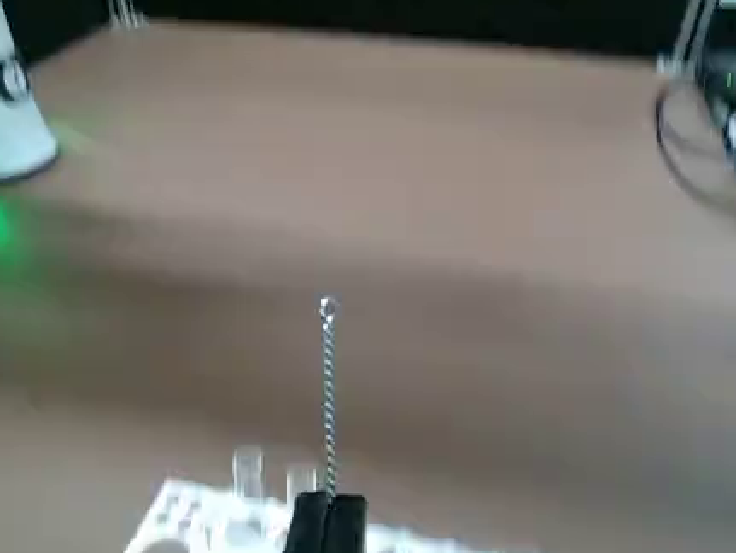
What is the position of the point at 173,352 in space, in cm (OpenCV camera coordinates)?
(-18.3, 7.2, 62.2)

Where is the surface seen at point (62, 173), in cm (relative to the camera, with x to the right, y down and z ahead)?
(-41.9, -14.1, 90.9)

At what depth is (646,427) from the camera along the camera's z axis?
55.3 centimetres

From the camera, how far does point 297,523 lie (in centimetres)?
13.5

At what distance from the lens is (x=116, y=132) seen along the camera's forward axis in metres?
1.01

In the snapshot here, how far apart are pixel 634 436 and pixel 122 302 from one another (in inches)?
19.91

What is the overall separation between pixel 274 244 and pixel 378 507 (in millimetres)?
371

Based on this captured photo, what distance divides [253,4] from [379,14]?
0.27 m

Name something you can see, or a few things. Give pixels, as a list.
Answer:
- brush (330,393)

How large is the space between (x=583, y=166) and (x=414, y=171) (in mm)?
242

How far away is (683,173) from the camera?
92.8 centimetres

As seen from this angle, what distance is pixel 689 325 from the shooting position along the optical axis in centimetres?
66.1

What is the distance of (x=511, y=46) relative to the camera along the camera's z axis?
1318 mm

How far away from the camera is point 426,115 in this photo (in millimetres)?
1080

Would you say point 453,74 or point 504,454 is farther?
point 453,74

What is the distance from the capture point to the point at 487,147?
982mm

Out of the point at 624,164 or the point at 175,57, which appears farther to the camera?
the point at 175,57
